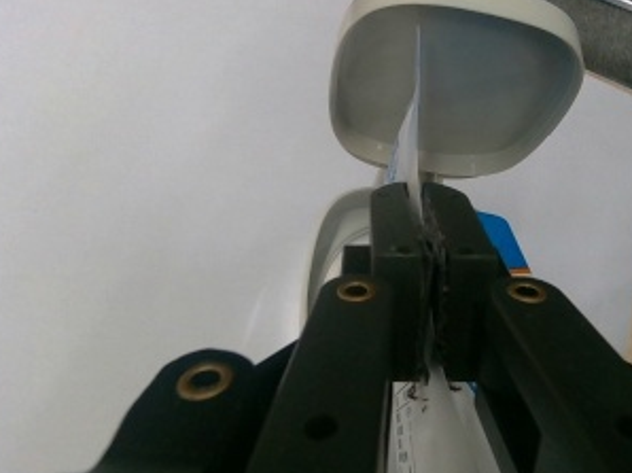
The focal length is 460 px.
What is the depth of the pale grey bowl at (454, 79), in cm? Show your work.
Actual size ~ 7.4 cm
Opposite edges: (333, 57), (574, 98)
Size in pixels = sqrt((574 - 333)**2 + (98 - 57)**2) = 244 px
Depth = focal length * actual size / size in pixels = 460 * 7.4 / 244 = 14.0 cm
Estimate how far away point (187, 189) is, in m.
0.276
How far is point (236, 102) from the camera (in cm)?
30.5
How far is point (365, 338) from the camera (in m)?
0.067
